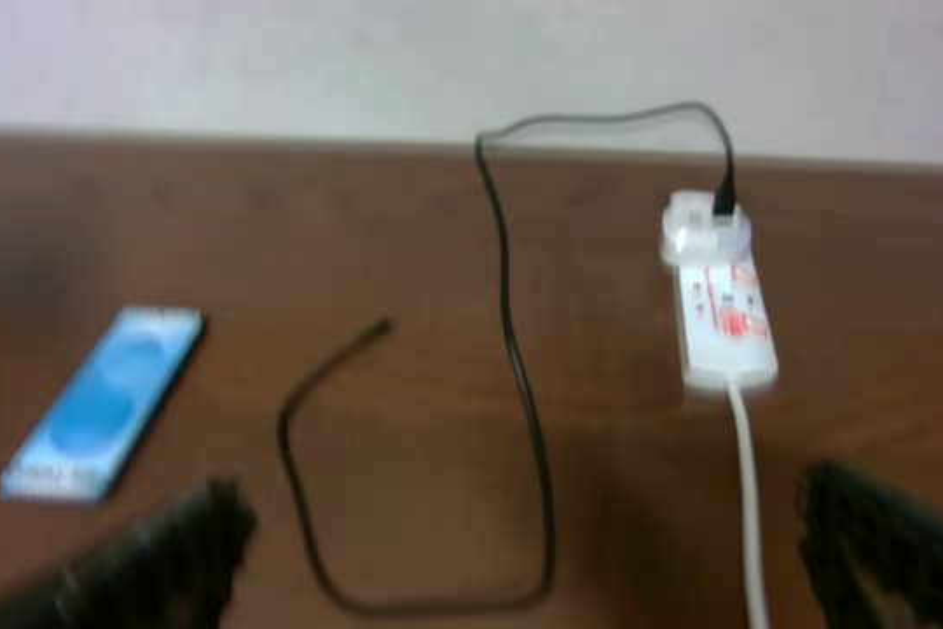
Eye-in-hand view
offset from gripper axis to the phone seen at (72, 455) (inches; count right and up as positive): -11.5, -6.8
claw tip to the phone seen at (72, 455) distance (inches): 16.1
